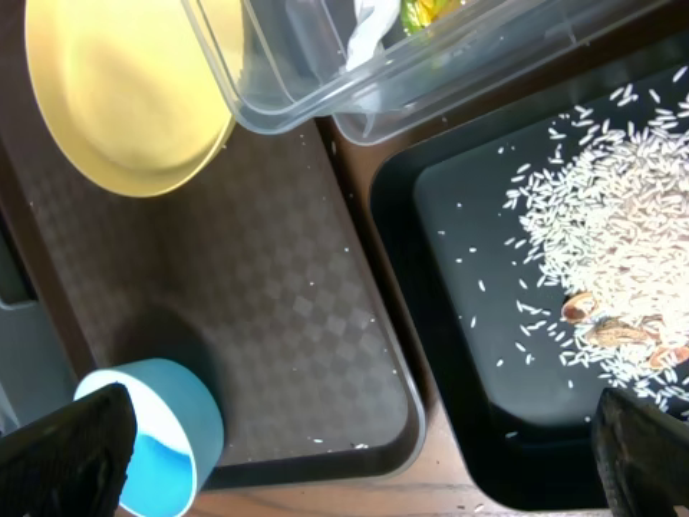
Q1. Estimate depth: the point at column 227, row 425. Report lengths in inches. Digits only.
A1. 14.0

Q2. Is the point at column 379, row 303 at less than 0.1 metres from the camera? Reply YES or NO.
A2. NO

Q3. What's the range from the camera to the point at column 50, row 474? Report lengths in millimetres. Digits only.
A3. 73

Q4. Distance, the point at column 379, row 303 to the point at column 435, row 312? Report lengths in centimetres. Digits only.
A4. 3.6

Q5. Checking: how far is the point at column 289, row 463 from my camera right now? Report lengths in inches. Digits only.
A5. 13.2

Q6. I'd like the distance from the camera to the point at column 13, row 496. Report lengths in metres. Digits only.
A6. 0.066

